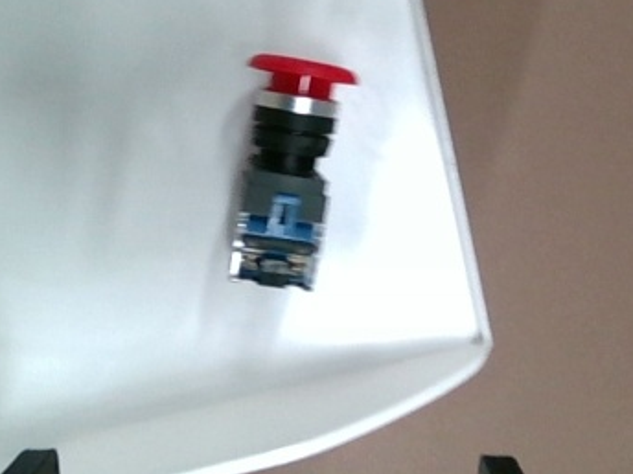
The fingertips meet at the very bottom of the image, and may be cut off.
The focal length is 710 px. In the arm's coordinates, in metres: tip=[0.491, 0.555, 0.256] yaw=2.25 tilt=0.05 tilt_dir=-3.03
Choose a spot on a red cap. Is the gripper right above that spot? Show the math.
Red cap: pixel (300, 78)
Where the gripper would land: (286, 331)
Gap right in the image ≈ 0.008 m
Gap up in the image ≈ 0.100 m
Image right, in the arm's axes = (cos(yaw), sin(yaw)) = (cos(2.25), sin(2.25)) = (-0.628, 0.778)
Image up, in the arm's axes = (-sin(yaw), cos(yaw)) = (-0.778, -0.628)
Move = gap right × image right + gap up × image up = 0.008 × (-0.628, 0.778) + 0.100 × (-0.778, -0.628) = (-0.083, -0.057) m
Goal = tip + move = (0.491, 0.555) + (-0.083, -0.057) = (0.408, 0.498) m
Distance to move = √((-0.083)² + (-0.057)²) = 0.101 m
Lined up (within 0.02 m)? 0.101 ≥ 0.02, so no
